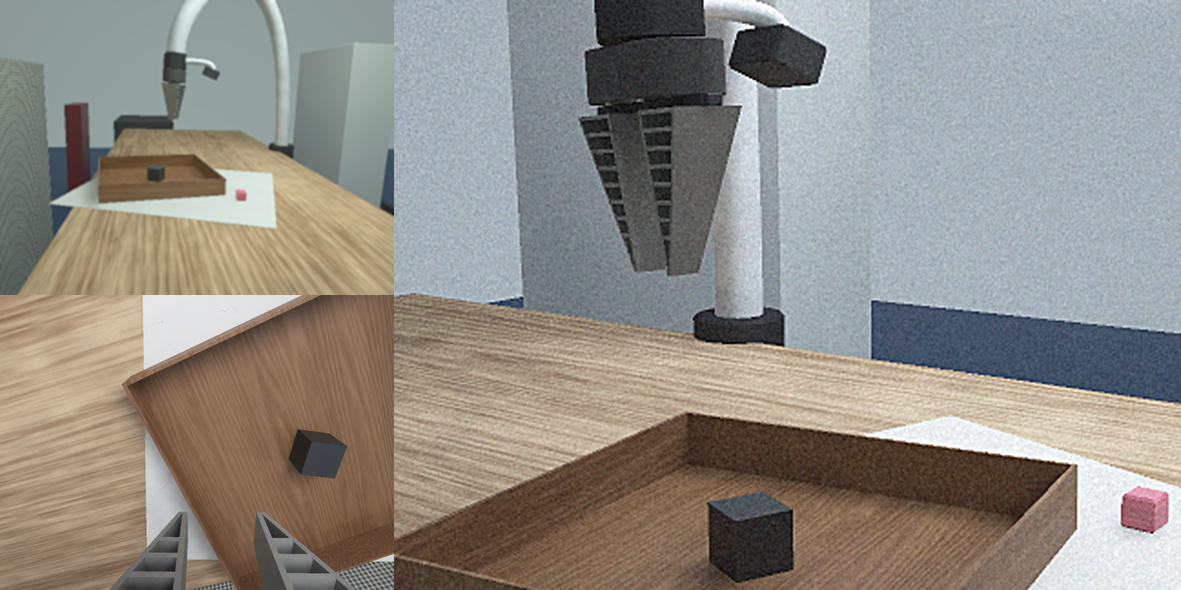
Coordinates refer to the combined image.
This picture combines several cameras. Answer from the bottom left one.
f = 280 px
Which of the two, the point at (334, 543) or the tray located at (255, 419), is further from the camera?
point at (334, 543)
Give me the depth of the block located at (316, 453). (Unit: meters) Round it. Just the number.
0.23
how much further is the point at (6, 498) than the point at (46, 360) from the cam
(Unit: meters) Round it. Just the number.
0.05
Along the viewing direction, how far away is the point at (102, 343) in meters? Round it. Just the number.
0.22
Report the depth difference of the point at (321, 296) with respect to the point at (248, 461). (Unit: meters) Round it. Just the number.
-0.05
